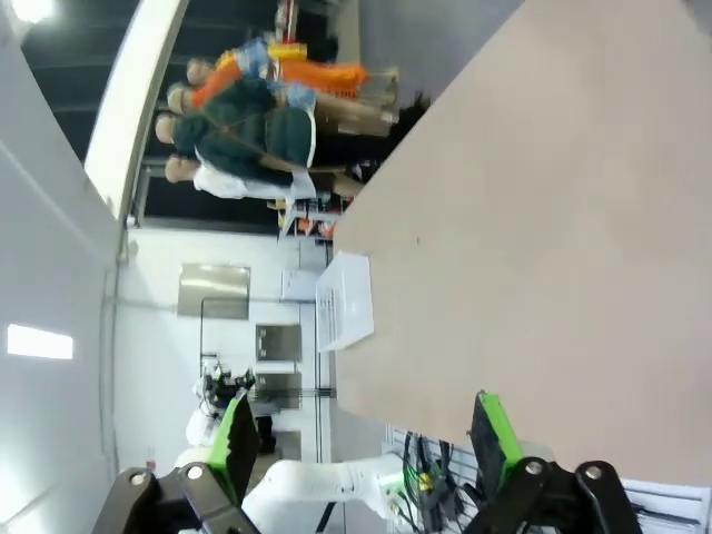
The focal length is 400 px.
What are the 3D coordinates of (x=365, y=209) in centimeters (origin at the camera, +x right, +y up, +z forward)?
(2.0, 18.9, 104.7)

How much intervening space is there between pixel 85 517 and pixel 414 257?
3697mm

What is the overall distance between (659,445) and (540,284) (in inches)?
9.26

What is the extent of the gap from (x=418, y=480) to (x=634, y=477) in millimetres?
719

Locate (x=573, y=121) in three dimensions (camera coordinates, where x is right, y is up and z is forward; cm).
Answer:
(24.3, 18.0, 38.5)

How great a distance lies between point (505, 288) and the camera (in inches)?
19.87

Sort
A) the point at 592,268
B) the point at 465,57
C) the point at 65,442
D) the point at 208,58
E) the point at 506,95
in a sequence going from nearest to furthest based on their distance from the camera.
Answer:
the point at 592,268 < the point at 506,95 < the point at 465,57 < the point at 65,442 < the point at 208,58

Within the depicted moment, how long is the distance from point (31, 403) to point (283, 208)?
100.56 inches

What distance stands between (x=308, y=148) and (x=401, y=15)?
1840 millimetres

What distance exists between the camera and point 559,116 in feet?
1.334

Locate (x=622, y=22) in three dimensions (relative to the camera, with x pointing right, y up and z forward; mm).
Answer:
(278, 272, 293)

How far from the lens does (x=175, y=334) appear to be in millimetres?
3984

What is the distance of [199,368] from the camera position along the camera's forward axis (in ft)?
13.093

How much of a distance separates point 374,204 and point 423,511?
30.26 inches

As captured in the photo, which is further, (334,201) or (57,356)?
(334,201)

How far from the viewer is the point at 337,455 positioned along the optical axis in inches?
159.64

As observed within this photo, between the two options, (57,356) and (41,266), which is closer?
(41,266)

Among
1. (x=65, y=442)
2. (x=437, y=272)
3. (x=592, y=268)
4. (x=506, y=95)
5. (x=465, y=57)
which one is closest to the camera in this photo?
(x=592, y=268)

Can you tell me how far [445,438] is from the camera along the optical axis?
62.1cm

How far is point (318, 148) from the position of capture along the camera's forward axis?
215.0 cm

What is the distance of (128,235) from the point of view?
13.104 ft

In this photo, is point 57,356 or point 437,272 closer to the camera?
point 437,272

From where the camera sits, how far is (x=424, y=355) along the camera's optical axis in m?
0.712
